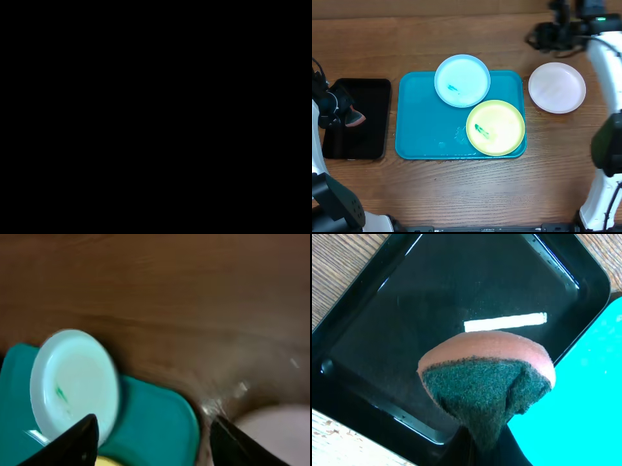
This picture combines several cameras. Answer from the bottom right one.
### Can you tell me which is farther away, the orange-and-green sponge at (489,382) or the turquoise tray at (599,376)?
Looks like the turquoise tray.

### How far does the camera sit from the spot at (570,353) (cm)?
It's 25.2 cm away.

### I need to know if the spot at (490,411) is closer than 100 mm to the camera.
yep

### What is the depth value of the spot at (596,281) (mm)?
It's roughly 209 mm from the lens.

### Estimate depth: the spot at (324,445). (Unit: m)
It's roughly 0.245 m from the lens.

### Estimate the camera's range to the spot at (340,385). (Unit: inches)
Its depth is about 9.0 in.

